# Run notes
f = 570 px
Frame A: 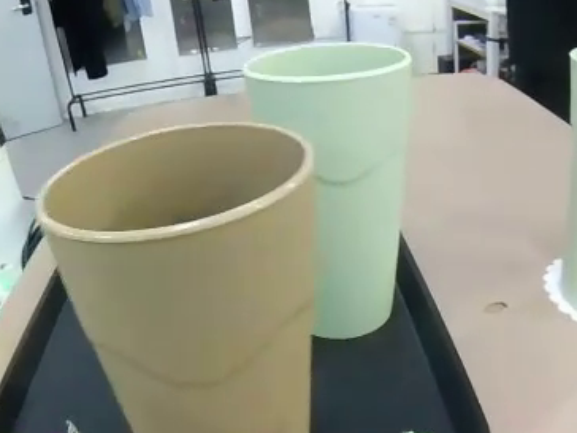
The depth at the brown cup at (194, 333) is 15.4 cm.
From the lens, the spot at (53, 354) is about 34.2 cm away.
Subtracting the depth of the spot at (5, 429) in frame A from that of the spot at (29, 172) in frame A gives 309.7 cm.
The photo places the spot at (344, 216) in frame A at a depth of 28.8 cm.
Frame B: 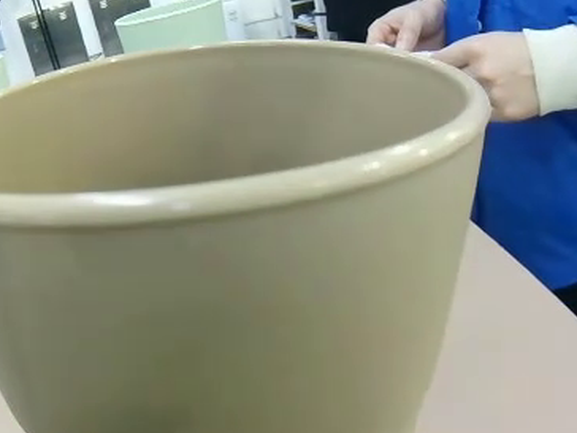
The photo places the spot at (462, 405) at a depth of 25.3 cm.
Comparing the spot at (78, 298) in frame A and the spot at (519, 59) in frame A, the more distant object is the spot at (519, 59) in frame A.
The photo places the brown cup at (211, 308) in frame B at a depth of 5.7 cm.
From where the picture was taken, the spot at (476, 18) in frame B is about 53.1 cm away.
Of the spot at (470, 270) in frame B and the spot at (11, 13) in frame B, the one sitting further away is the spot at (11, 13) in frame B.
